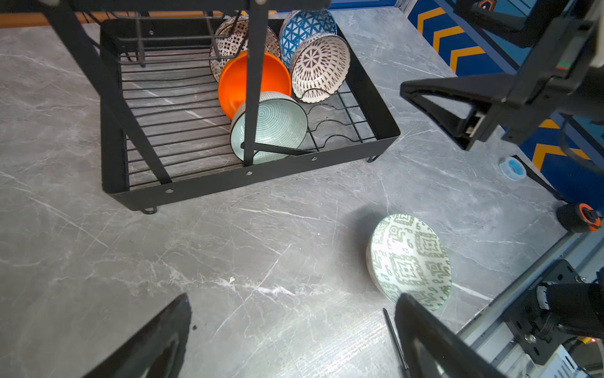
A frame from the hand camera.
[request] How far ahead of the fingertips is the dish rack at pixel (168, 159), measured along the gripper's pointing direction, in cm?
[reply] 24.6 centimetres
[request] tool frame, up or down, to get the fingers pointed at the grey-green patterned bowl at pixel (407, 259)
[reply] down
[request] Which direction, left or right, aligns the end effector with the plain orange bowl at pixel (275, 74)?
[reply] left
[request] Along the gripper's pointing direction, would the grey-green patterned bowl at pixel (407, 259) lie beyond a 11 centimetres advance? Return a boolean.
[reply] true
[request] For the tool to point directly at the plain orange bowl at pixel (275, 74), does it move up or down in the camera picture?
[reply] up
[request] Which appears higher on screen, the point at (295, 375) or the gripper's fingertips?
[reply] the gripper's fingertips
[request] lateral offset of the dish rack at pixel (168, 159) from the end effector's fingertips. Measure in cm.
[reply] 18.8 centimetres to the left
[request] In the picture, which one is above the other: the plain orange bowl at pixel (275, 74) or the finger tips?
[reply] the plain orange bowl at pixel (275, 74)
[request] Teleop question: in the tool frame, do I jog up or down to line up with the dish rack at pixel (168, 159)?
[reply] down
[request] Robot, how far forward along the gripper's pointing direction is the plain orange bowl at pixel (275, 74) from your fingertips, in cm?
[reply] 30.5 centimetres
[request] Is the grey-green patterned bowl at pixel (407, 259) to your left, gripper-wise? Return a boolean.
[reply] false
